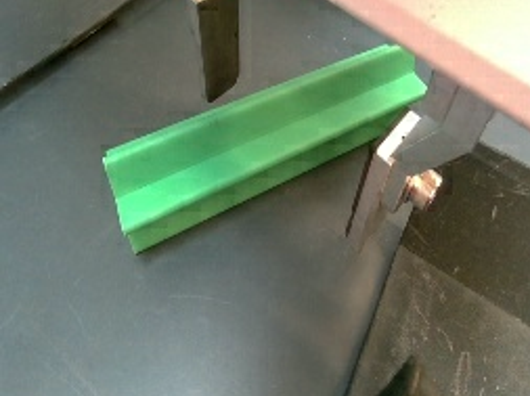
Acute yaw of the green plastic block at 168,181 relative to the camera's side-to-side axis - 26 deg
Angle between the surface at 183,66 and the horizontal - 0 deg
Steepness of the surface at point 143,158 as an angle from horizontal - 68 deg
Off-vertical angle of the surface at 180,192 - 86 deg
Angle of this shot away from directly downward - 40 deg
